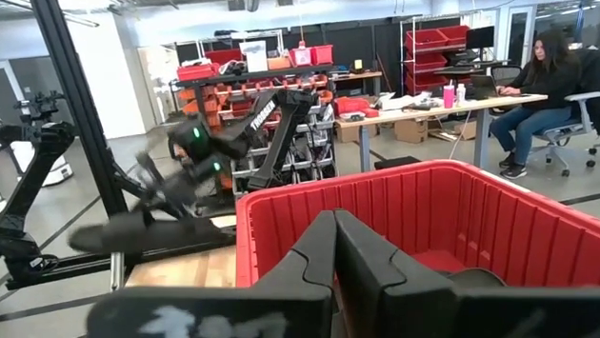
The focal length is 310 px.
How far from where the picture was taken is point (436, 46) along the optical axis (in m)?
4.580

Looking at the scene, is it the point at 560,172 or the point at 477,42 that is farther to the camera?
the point at 477,42

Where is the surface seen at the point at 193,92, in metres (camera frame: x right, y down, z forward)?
(-0.896, -0.642, 2.596)

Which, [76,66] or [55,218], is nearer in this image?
[76,66]

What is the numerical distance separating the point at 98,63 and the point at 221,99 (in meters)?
3.778

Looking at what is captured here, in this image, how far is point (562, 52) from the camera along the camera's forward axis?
2597mm

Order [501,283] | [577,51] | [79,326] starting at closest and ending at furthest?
[501,283], [79,326], [577,51]

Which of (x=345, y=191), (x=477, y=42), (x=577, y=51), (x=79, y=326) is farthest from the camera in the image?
(x=477, y=42)

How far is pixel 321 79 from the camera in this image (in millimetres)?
2287

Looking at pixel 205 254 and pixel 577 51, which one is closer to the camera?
pixel 205 254

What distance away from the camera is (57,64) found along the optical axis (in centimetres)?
60.8

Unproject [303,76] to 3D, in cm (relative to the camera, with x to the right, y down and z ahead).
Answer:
(2.5, -68.5, 228.6)

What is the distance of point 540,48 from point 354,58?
2460mm

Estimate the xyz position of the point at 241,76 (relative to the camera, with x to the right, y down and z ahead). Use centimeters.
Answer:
(-41.6, -65.6, 219.0)

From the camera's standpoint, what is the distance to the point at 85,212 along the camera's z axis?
3228mm

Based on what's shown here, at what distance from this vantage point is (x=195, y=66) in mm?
2470

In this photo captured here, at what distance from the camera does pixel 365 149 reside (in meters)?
2.797

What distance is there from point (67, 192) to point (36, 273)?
3.895 metres

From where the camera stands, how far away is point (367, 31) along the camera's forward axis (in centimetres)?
466.5

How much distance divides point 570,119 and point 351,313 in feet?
11.703

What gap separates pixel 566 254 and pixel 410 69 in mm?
4758

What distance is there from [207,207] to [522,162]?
2980 mm

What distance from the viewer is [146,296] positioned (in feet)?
0.113
